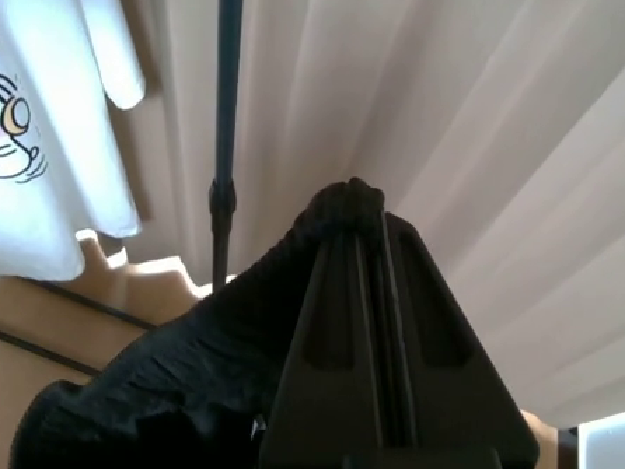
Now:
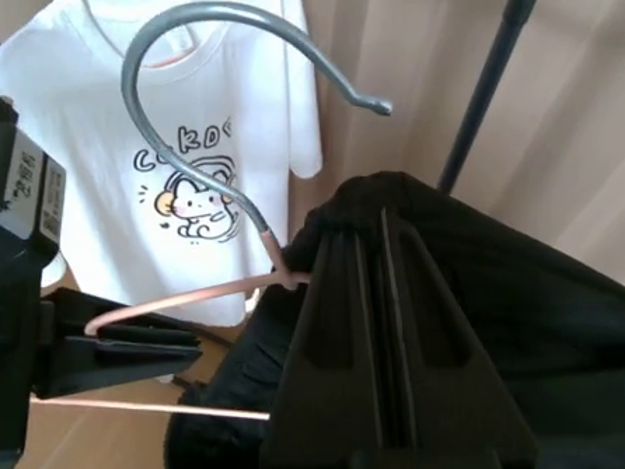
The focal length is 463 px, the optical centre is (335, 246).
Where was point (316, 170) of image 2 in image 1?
[137, 99]
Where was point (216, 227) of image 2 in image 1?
[7, 164]
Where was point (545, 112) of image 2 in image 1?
[391, 41]
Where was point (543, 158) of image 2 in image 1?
[392, 96]
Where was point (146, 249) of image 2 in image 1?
out of view
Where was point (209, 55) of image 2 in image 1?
out of view
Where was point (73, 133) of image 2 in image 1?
out of view
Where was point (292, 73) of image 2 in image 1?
out of view
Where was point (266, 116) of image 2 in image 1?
[52, 25]
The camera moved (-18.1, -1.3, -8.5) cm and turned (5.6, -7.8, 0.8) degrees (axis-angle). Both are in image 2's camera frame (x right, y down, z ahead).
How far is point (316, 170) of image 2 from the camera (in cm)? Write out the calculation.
Match in image 1: (137, 99)
Lens distortion: small
Without the rotation = (137, 99) rotated by (-5.6, 7.8, -0.8) degrees = (210, 155)
Parallax in x = 210 − 316 = -106 px
Pixels from centre = 210 − 335 = -125 px
Depth = (focal length × move right − pixels from centre × move ahead) ÷ parallax = (463 × (-18.1) − (-125) × (-8.5)) ÷ (-106) = (-8380.3 − 1062.5) ÷ (-106) = -9442.8 ÷ (-106) = 89.1 cm
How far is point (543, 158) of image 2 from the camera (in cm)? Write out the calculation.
Match in image 1: (392, 96)
Lens distortion: small
Without the rotation = (392, 96) rotated by (-5.6, 7.8, -0.8) degrees = (453, 140)
Parallax in x = 453 − 543 = -90 px
Pixels from centre = 453 − 335 = 118 px
Depth = (focal length × move right − pixels from centre × move ahead) ÷ parallax = (463 × (-18.1) − 118 × (-8.5)) ÷ (-90) = (-8380.3 − (-1003)) ÷ (-90) = -7377.3 ÷ (-90) = 82.0 cm
